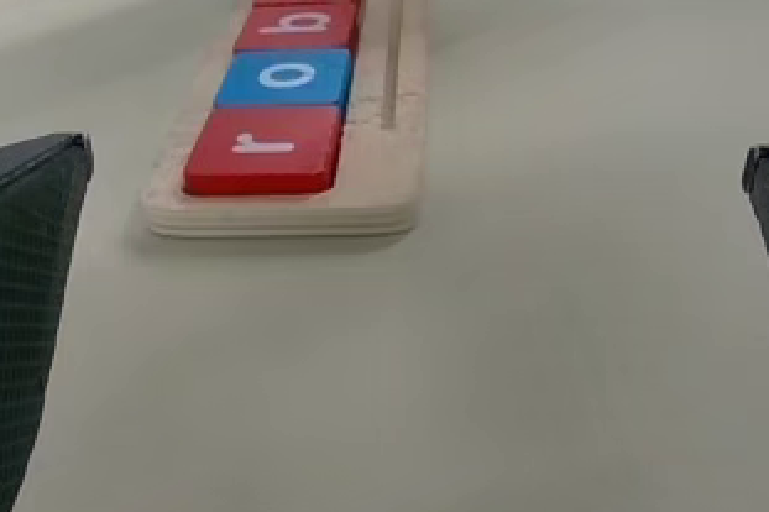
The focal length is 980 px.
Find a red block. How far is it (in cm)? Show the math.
Pixel: (255, 152)
Opposite edges: (194, 152), (337, 152)
Span in the image = 337 − 194 = 143 px
Real span ≈ 3.5 cm
Depth = focal length × real span / span in the image = 980 × 3.5 / 143 = 24.0 cm
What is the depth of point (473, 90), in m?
0.281
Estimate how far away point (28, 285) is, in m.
0.084
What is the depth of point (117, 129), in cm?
28.3
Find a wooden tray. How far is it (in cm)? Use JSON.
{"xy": [377, 196], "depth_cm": 22.4}
